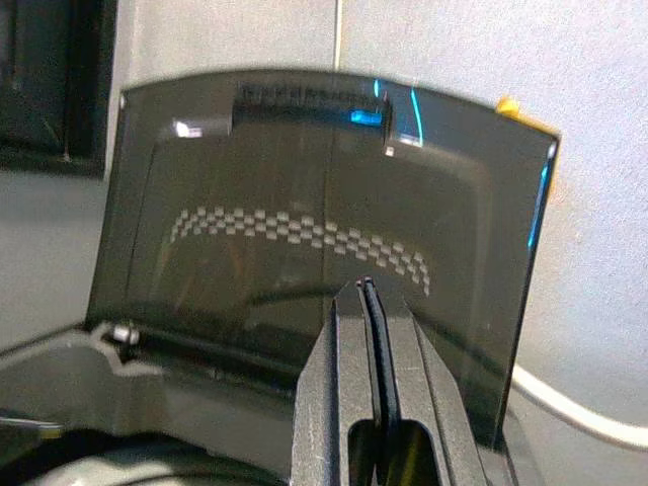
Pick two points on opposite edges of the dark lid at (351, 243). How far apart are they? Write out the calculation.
Physical size ≈ 41.8 cm
Opposite edges: (109, 191), (528, 281)
Apparent size = sqrt((528 - 109)^2 + (281 - 191)^2) = 429 px
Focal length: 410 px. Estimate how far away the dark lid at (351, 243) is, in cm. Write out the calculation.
Distance from the camera = focal length * physical size / apparent size = 410 * 41.8 / 429 = 39.9 cm
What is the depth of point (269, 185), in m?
0.39
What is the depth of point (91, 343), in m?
0.40
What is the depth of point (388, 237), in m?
0.36
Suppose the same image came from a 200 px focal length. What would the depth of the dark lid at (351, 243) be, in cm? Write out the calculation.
Distance from the camera = focal length * physical size / apparent size = 200 * 41.8 / 429 = 19.5 cm
